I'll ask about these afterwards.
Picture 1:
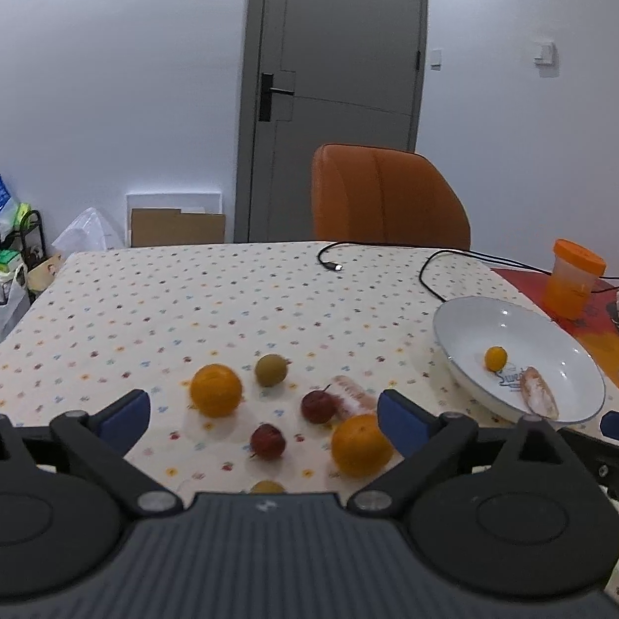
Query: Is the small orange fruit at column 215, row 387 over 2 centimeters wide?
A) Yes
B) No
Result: A
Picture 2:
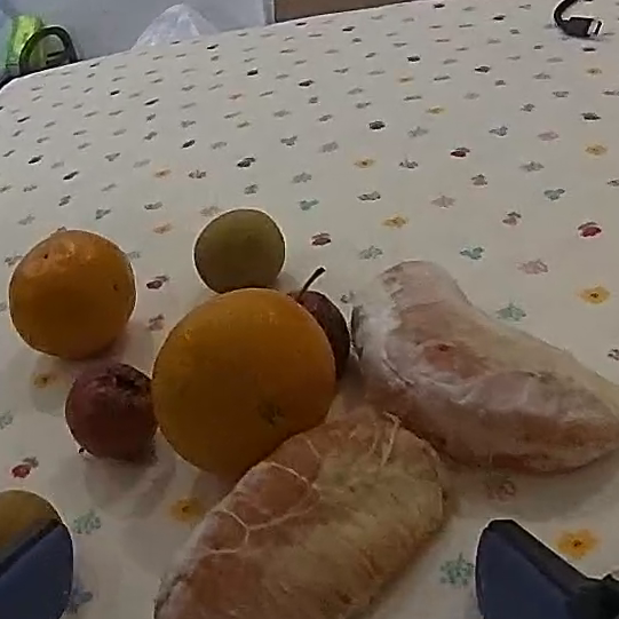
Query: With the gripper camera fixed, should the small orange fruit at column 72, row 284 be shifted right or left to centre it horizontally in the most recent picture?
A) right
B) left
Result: A
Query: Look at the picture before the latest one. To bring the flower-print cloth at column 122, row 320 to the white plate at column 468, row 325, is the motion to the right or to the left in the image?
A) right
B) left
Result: A
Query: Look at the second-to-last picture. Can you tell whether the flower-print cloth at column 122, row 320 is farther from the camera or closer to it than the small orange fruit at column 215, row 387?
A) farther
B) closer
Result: A
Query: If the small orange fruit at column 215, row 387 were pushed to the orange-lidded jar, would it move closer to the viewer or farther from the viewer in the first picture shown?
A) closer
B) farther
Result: B
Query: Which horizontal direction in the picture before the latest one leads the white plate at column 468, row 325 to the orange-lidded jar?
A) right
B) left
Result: A
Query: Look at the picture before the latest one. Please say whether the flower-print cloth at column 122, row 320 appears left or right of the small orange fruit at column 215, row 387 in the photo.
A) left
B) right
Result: A
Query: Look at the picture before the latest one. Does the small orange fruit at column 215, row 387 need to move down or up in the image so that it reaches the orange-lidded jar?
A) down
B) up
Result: B
